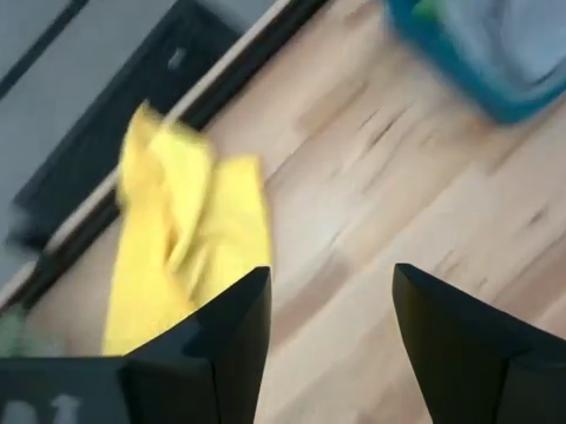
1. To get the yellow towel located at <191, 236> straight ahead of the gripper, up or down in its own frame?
down
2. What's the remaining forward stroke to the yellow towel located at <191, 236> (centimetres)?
25.3 centimetres
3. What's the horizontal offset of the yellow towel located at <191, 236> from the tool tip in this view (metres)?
left 0.114 metres
